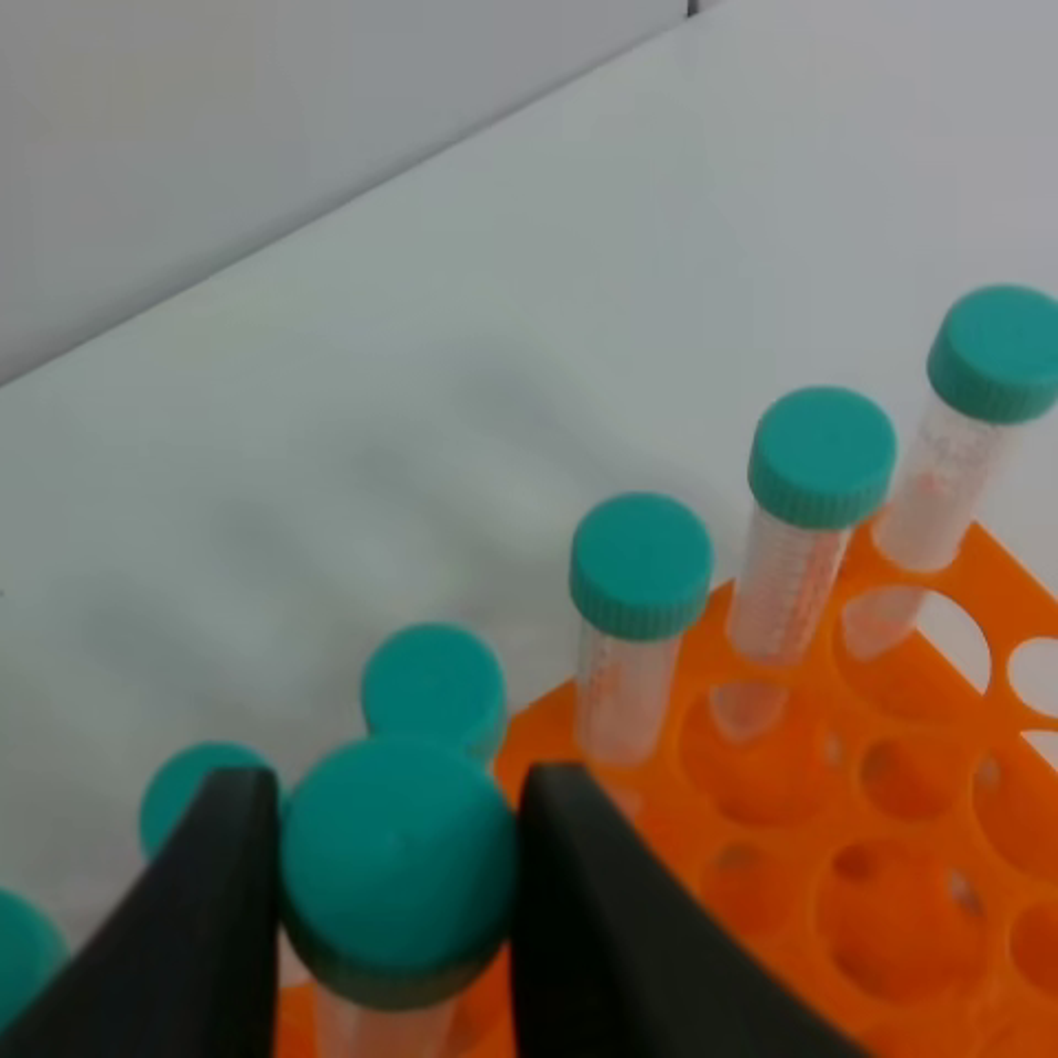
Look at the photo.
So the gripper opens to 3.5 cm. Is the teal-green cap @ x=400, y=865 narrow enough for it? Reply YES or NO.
YES.
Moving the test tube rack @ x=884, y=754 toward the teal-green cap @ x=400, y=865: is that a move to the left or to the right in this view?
Left.
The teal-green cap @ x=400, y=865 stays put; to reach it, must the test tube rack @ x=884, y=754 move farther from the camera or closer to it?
Closer.
